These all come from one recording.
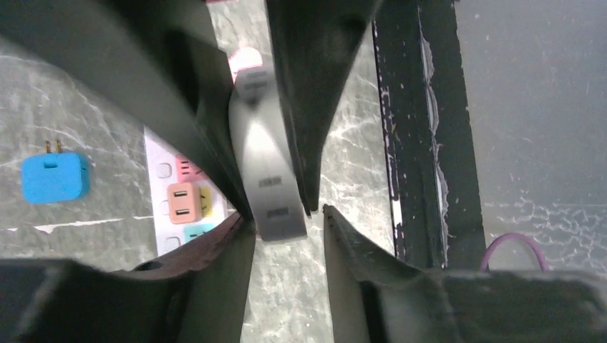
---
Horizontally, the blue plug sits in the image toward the left.
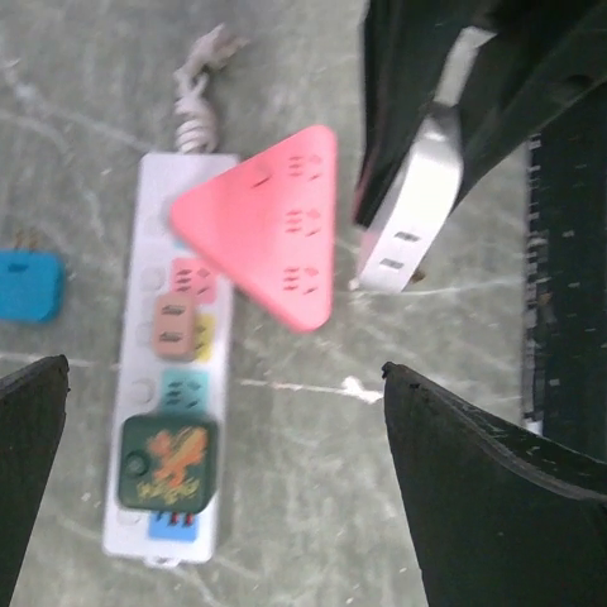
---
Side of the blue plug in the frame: left.
